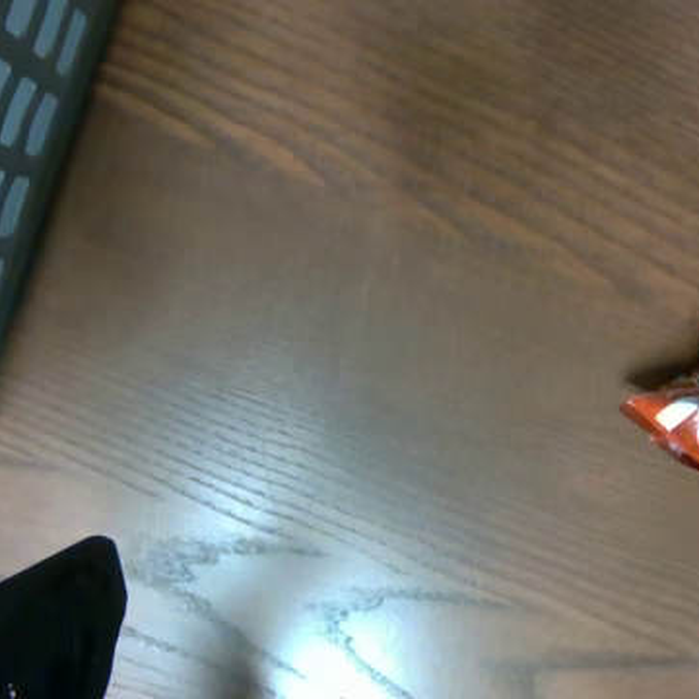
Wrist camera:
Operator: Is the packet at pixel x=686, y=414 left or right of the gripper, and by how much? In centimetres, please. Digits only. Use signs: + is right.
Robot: 13
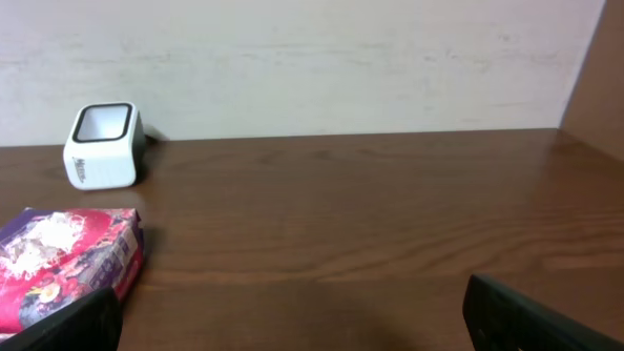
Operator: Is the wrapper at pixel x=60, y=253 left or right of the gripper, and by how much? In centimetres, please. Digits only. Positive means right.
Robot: -18
